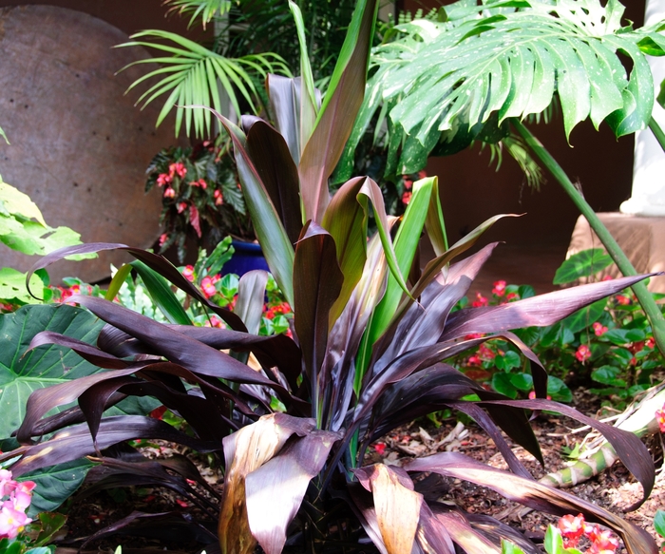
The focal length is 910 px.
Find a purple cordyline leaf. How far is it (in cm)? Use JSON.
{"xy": [175, 344], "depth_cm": 134.1}
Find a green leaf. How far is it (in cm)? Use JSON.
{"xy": [263, 213], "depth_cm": 150.5}
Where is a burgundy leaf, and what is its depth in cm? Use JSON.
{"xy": [534, 309], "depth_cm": 143.5}
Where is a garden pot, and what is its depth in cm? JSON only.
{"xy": [245, 258], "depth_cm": 355.9}
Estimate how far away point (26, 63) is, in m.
3.942
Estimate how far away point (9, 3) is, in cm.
388.6
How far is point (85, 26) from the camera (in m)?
4.021
